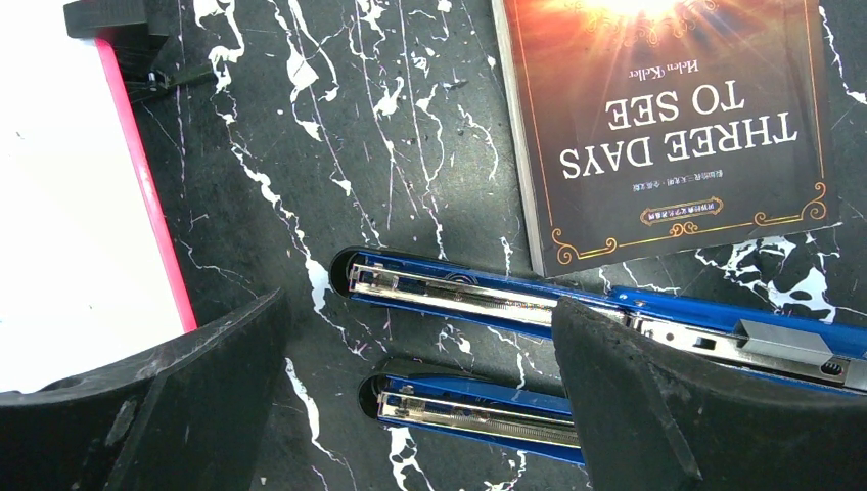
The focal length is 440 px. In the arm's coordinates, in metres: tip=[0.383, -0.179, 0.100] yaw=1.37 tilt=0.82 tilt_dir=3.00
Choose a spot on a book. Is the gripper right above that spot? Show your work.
Book: pixel (667, 89)
Where the gripper would land: (428, 280)
Error right in the picture: about 0.110 m
Error up in the picture: about 0.089 m
Picture right, in the arm's axes = (cos(yaw), sin(yaw)) = (cos(1.37), sin(1.37)) = (0.199, 0.980)
Picture up, in the arm's axes = (-sin(yaw), cos(yaw)) = (-0.980, 0.199)
Move = error right * picture right + error up * picture up = 0.110 * (0.199, 0.980) + 0.089 * (-0.980, 0.199) = (-0.065, 0.126) m
New position = tip + move = (0.383, -0.179) + (-0.065, 0.126) = (0.318, -0.053) m
Distance to move = sqrt((-0.065)^2 + 0.126^2) = 0.142 m
Lined up (within 0.02 m)? 0.142 >= 0.02, so no
